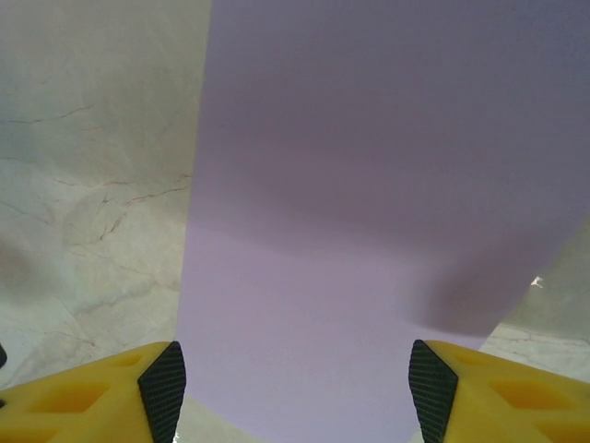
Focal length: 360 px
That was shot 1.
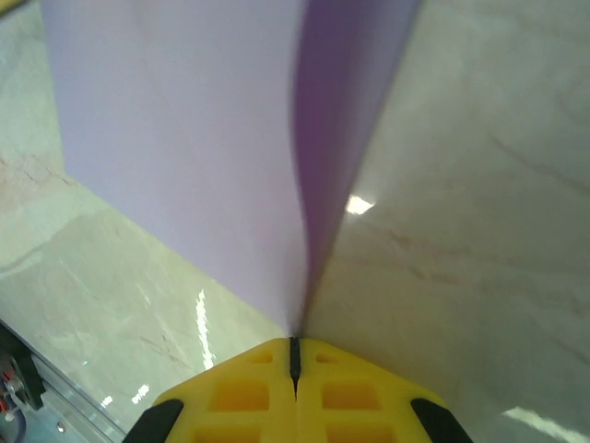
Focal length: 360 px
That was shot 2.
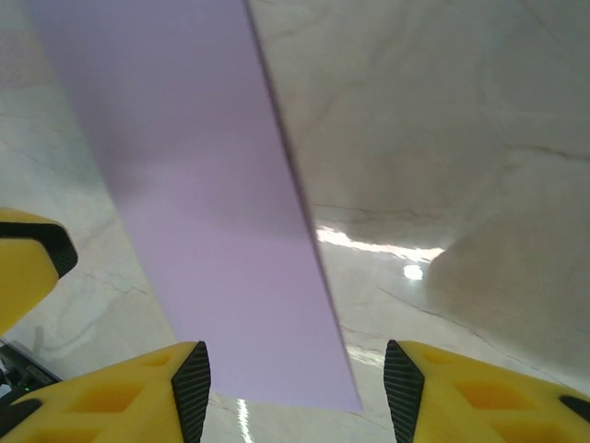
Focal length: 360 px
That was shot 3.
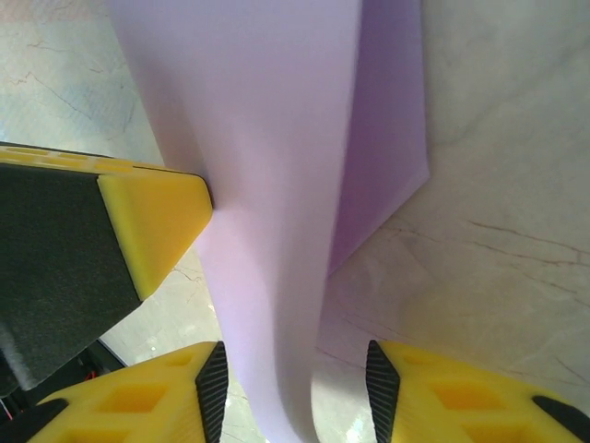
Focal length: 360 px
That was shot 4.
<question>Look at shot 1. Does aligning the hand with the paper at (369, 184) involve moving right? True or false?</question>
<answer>True.</answer>
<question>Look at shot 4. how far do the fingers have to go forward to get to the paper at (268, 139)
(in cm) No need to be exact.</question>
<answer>3</answer>
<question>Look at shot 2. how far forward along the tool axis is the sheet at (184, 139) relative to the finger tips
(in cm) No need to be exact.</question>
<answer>2</answer>
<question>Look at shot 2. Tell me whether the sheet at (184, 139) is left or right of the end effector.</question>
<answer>left</answer>
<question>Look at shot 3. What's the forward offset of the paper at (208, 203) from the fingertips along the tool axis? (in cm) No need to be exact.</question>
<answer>6</answer>
